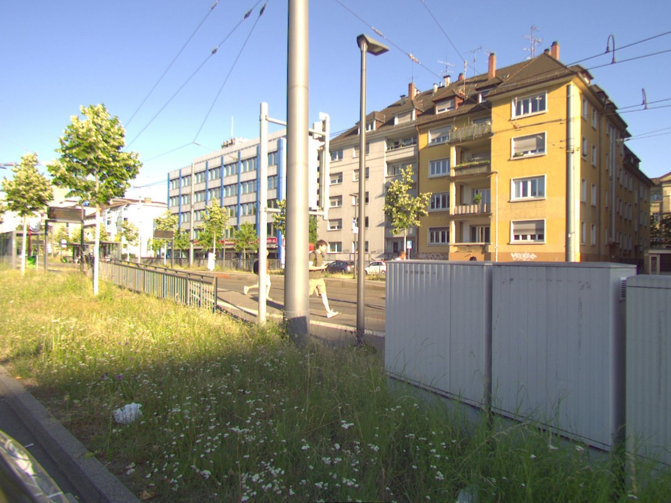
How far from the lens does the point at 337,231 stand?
50.8 meters

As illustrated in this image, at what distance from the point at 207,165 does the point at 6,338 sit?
231 ft

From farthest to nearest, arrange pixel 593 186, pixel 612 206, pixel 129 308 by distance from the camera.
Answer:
pixel 612 206 → pixel 593 186 → pixel 129 308

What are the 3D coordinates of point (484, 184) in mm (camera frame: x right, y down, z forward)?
(13613, -5960, 37615)

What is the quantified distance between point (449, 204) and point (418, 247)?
535cm

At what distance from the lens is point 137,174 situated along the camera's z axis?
41.1 feet

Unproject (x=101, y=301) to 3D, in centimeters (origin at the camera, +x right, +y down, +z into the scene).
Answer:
(-582, 120, 1067)

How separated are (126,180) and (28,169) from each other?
32.0 ft

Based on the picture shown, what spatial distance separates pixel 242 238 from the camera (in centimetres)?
5706

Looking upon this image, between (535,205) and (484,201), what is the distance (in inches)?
243

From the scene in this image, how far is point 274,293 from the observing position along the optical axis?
55.7 feet

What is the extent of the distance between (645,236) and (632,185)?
34.4 feet

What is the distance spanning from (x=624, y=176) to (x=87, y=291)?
51.6 m

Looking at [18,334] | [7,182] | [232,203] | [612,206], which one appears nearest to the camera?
[18,334]

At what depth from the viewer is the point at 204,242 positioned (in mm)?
62343

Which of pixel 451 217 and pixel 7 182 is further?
pixel 451 217

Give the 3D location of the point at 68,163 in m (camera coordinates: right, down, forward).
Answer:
(-6.96, -2.24, 11.22)

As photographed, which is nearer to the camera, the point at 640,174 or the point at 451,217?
the point at 451,217

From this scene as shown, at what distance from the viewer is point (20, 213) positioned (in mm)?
19072

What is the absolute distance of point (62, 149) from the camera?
1167cm

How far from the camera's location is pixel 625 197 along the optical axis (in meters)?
44.7

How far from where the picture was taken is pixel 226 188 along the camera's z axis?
70538 mm

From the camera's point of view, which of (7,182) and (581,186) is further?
(581,186)
